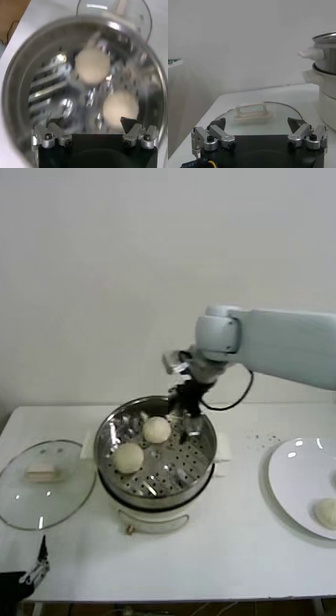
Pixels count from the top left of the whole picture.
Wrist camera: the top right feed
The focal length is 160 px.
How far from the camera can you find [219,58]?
2.434 ft

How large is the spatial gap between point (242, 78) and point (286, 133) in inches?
16.04

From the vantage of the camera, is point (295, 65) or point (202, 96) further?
point (202, 96)

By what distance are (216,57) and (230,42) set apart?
100 mm

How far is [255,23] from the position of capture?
67.5cm

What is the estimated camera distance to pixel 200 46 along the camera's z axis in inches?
29.07

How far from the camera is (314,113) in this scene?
467 millimetres

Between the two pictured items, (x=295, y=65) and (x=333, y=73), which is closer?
(x=333, y=73)

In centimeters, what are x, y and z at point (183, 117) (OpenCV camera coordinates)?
(-38.8, 18.8, 86.3)

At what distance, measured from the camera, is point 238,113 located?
0.465 meters

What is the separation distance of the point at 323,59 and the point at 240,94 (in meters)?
0.450

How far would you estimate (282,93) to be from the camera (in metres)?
0.655

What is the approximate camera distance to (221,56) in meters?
0.737

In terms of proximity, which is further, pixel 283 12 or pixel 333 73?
pixel 283 12

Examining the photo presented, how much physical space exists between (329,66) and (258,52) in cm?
41.7

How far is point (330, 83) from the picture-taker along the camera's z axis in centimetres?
33.5

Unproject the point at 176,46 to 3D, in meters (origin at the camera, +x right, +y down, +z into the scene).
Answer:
(-0.375, -0.186, 0.755)

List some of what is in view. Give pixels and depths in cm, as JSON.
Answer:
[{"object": "cover", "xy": [259, 113], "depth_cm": 45.5}]
